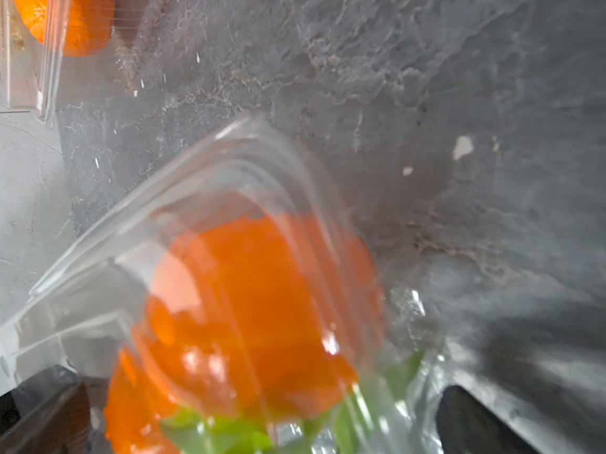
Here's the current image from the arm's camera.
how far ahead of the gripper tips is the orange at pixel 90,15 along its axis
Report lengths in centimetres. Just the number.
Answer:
18.6
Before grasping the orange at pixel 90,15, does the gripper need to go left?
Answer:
yes
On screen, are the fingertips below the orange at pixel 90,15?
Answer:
yes
